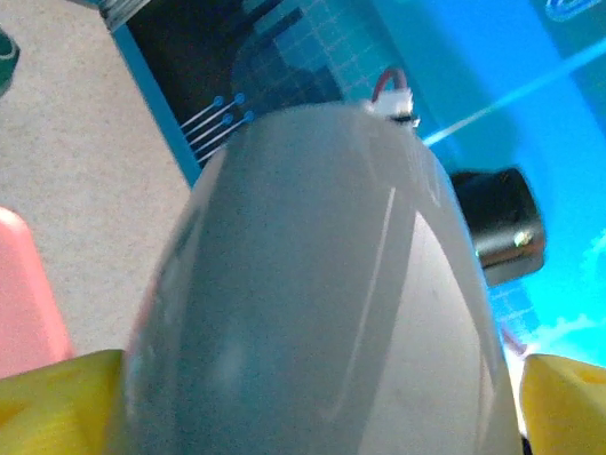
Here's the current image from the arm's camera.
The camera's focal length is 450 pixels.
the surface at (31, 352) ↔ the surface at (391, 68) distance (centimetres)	59.8
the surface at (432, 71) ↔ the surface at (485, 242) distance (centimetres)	48.5
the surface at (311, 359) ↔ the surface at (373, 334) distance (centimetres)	1.0
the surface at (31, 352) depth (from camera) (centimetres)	43.2
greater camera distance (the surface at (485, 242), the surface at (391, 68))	surface at (391, 68)
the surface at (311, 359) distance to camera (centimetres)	6.3
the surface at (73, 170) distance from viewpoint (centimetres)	57.6
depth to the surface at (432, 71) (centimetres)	66.4
